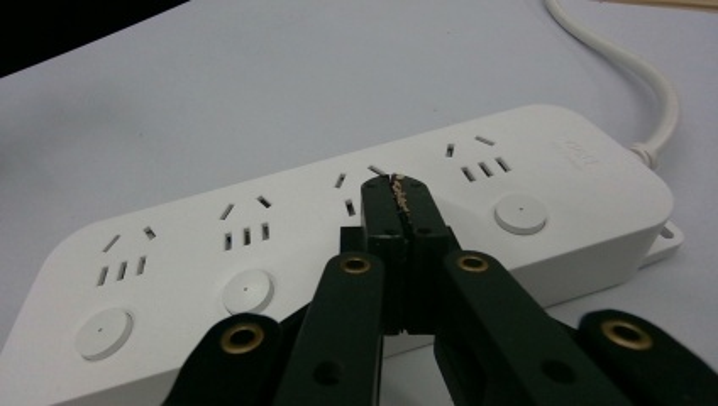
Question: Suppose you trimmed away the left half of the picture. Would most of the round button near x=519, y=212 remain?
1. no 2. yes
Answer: 2

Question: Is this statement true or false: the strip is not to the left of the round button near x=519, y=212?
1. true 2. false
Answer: 2

